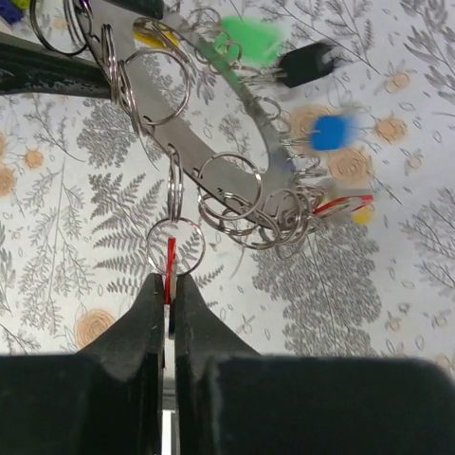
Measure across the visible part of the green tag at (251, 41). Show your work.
Physical span ≈ 5.3 cm
Edges: (219, 36), (281, 46)
Apparent span = sqrt((281 - 219)^2 + (46 - 36)^2) = 63 px
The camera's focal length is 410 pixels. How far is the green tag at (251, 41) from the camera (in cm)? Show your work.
Distance from the camera = focal length * physical span / apparent span = 410 * 5.3 / 63 = 34.5 cm
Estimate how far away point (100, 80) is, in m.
0.130
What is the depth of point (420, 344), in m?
0.272
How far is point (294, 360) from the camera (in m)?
0.034
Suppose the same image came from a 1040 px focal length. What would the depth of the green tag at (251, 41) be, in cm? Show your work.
Distance from the camera = focal length * physical span / apparent span = 1040 * 5.3 / 63 = 87.5 cm
